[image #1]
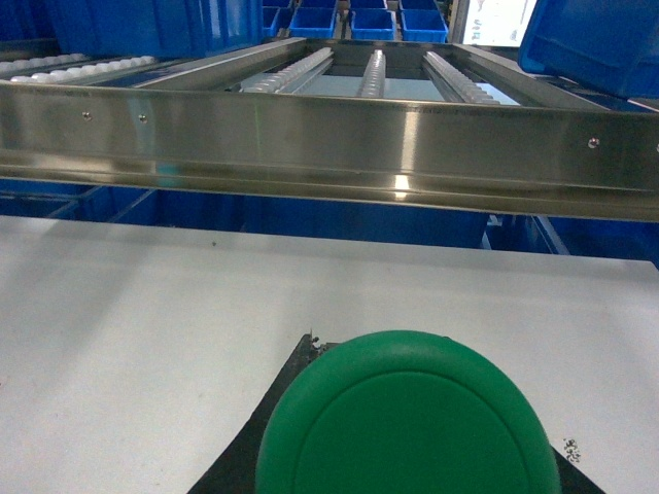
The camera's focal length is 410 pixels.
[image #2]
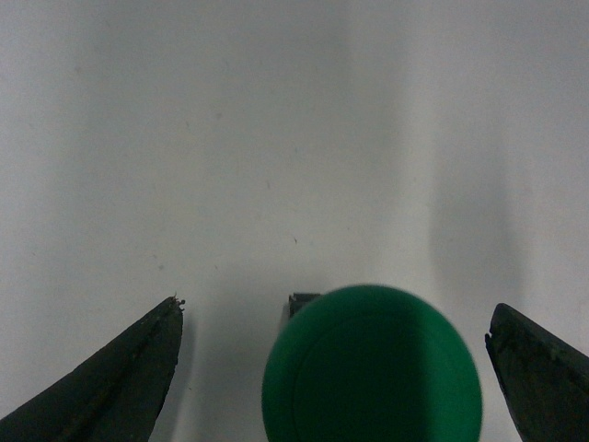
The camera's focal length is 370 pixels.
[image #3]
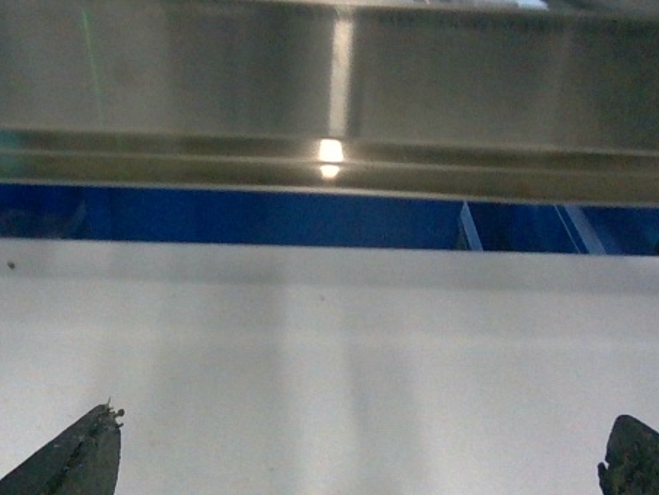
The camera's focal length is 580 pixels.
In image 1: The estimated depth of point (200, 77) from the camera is 54.9 centimetres.
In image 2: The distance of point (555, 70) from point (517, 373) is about 15.4 centimetres.
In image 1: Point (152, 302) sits 41.8 centimetres from the camera.
